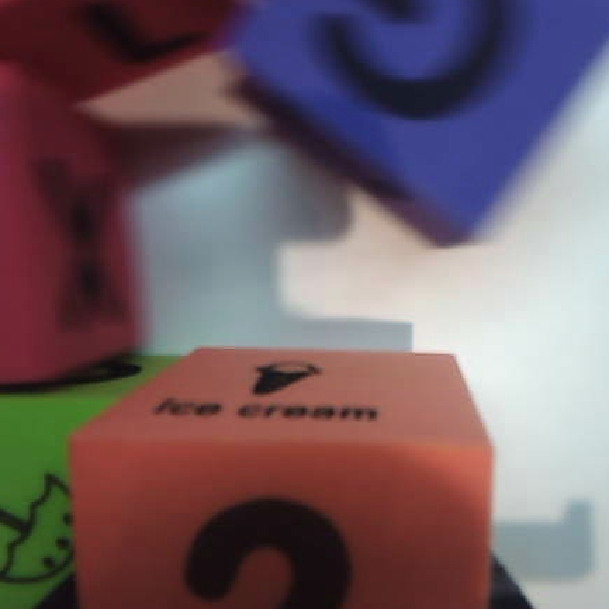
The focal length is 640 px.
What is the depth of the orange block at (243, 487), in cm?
7.3
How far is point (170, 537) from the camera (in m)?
0.075
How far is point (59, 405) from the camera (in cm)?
10.0
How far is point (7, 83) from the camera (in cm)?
9.8
